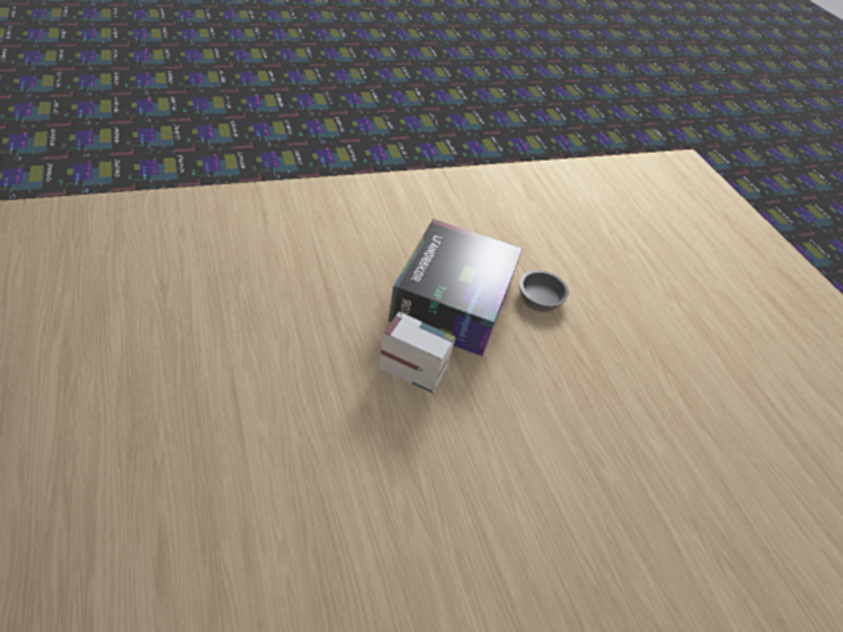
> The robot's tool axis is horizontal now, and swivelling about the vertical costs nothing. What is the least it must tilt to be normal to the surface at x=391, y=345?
roughly 1°
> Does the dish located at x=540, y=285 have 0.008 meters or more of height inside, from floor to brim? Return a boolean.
true
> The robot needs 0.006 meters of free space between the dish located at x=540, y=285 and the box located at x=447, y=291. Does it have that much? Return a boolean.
true
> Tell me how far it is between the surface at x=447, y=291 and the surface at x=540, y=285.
roughly 0.156 meters
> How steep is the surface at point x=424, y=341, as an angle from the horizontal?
roughly 1°
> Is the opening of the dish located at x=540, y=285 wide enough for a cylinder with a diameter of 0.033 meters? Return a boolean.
true
